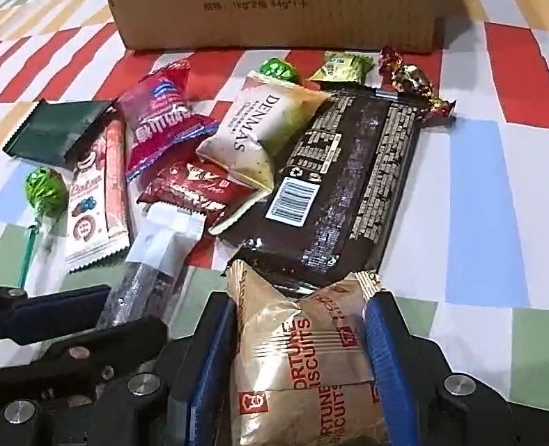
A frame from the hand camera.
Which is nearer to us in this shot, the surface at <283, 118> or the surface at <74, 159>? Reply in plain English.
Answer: the surface at <283, 118>
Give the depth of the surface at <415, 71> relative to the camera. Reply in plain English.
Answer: It's roughly 8.5 inches from the lens.
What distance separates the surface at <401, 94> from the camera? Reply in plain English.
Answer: The surface at <401, 94> sits about 8.5 inches away.
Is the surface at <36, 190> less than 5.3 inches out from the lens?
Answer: no
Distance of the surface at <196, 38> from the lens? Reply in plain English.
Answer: I'd say 11.2 inches.
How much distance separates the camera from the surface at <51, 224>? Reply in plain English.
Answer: About 8.9 inches.
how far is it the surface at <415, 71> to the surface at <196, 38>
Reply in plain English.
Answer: Estimated: 6.2 inches.
